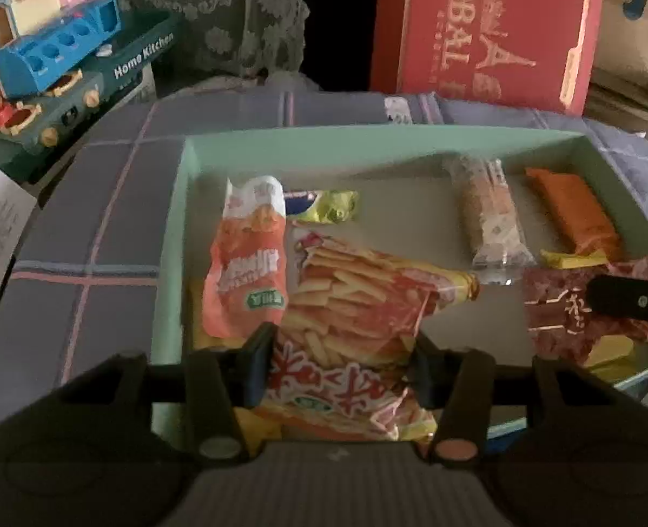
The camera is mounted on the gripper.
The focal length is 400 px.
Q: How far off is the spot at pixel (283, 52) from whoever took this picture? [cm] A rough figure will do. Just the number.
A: 77
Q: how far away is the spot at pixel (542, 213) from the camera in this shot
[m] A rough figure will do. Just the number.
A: 0.33
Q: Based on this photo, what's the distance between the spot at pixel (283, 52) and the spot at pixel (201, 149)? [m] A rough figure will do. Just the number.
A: 0.59
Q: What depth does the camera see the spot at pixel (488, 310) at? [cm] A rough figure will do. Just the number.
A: 27
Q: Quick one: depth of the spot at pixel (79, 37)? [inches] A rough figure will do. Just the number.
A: 22
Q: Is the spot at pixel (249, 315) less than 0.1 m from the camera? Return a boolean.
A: false
